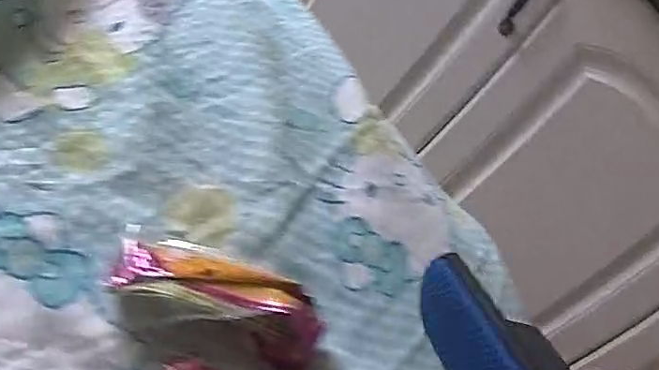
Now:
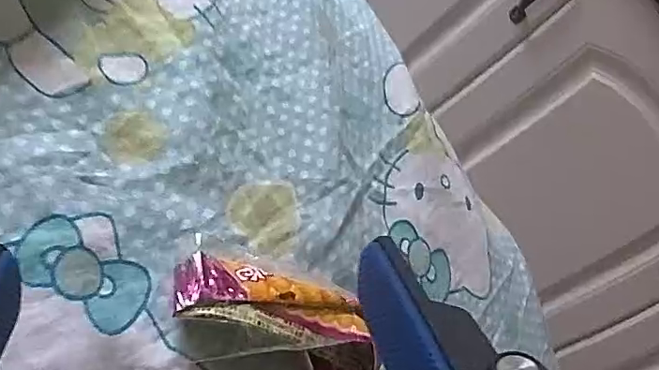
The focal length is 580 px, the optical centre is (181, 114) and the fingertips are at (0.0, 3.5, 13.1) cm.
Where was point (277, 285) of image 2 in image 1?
[198, 264]
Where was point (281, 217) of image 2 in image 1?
[221, 215]
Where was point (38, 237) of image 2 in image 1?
out of view
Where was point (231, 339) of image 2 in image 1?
[157, 310]
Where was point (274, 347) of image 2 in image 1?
[193, 316]
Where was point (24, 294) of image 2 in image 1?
out of view
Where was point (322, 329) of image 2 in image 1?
[241, 301]
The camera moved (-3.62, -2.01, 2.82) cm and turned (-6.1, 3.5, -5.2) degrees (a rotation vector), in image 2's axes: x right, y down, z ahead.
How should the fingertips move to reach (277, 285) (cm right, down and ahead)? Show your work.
Match in image 1: (198, 264)
Lens distortion: small
Without the rotation = (198, 264) rotated by (6.1, -3.5, 5.2) degrees = (152, 199)
Disparity in x = 152 - 277 = -125 px
Pixels from centre = 152 - 181 = -29 px
Depth = (focal length * move right - pixels from centre * move ahead) / disparity = (580 * (-3.62) - (-29) * 2.82) / (-125) = (-2099.6 - (-81.78)) / (-125) = -2017.82 / (-125) = 16.1 cm
Right of the camera ≈ 2.8 cm
Down from the camera ≈ 5.0 cm
From the fingertips = (right, down, depth) - fingertips = (2.8, 5.0, 16.1) - (0.0, 3.5, 13.1) = (2.8, 1.5, 3.0) cm
Between the fingers? no
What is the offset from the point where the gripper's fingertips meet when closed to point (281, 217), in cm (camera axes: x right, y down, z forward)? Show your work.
Match in image 1: (221, 215)
Lens distortion: small
Without the rotation = (221, 215) rotated by (6.1, -3.5, 5.2) degrees = (179, 154)
Disparity in x = 179 - 281 = -102 px
Pixels from centre = 179 - 181 = -2 px
Depth = (focal length * move right - pixels from centre * move ahead) / disparity = (580 * (-3.62) - (-2) * 2.82) / (-102) = (-2099.6 - (-5.64)) / (-102) = -2093.96 / (-102) = 20.5 cm
Right of the camera = (x - centre x) * depth / focal length = (281 - 181) * 20.5 / 580 = 3.5 cm
Down from the camera = (y - centre y) * depth / focal length = (217 - 114) * 20.5 / 580 = 3.6 cm
From the fingertips = (right, down, depth) - fingertips = (3.5, 3.6, 20.5) - (0.0, 3.5, 13.1) = (3.5, 0.1, 7.4) cm
Between the fingers? no
